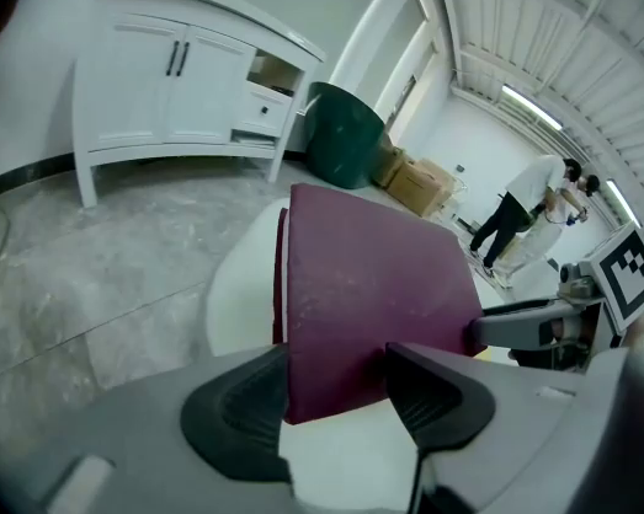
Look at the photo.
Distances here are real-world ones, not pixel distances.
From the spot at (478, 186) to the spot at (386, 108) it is 2.66 metres.
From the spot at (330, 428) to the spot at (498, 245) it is 2.14 metres.
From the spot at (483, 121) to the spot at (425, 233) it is 4.77 metres.
